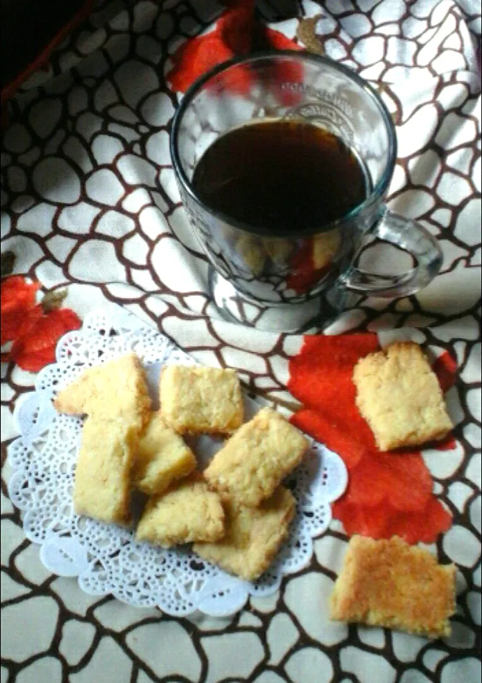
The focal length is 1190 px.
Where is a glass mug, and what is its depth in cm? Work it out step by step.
Location: (322, 249)
Opposite edges: (256, 54), (330, 319)
Span in pixels = √((330 - 256)² + (319 - 54)²) = 275 px
True span ≈ 10.9 cm
Depth = focal length × true span / span in pixels = 1190 × 10.9 / 275 = 47.2 cm
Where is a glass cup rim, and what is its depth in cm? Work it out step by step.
Location: (301, 56)
Opposite edges: (172, 124), (395, 154)
Span in pixels = √((395 - 172)² + (154 - 124)²) = 225 px
True span ≈ 8.6 cm
Depth = focal length × true span / span in pixels = 1190 × 8.6 / 225 = 45.5 cm
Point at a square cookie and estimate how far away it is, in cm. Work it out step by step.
Location: (395, 588)
Opposite edges: (340, 574), (455, 603)
Span in pixels = √((455 - 340)² + (603 - 574)²) = 119 px
True span ≈ 4.4 cm
Depth = focal length × true span / span in pixels = 1190 × 4.4 / 119 = 44.0 cm
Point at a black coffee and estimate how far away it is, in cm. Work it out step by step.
Location: (280, 177)
Opposite edges: (194, 172), (366, 181)
Span in pixels = √((366 - 194)² + (181 - 172)²) = 172 px
True span ≈ 6.7 cm
Depth = focal length × true span / span in pixels = 1190 × 6.7 / 172 = 46.4 cm
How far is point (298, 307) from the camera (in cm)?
50.0
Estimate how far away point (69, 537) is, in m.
0.454
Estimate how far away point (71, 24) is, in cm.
53.3
